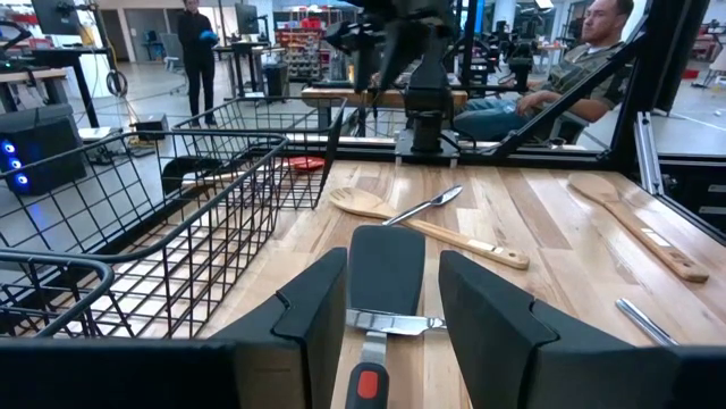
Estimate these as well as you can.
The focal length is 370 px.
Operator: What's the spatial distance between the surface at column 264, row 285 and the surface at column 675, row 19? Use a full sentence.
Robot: The real-world distance between the surface at column 264, row 285 and the surface at column 675, row 19 is approximately 753 mm.
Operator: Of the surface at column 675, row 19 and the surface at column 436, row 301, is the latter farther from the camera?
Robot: no
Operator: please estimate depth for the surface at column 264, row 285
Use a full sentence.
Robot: The depth of the surface at column 264, row 285 is 342 mm.
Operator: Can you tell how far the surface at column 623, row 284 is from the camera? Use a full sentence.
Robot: Relative to the camera, the surface at column 623, row 284 sits at a depth of 341 mm.
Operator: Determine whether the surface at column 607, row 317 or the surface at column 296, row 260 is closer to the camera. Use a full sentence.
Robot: Looking at the surface at column 607, row 317 and the surface at column 296, row 260, the camera sits closer to the surface at column 607, row 317.
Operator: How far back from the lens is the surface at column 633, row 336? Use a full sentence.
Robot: The camera is separated from the surface at column 633, row 336 by 287 mm.
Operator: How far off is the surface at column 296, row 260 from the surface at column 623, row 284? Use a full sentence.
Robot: Measured in 3D, the distance from the surface at column 623, row 284 to the surface at column 296, row 260 is 316 mm.
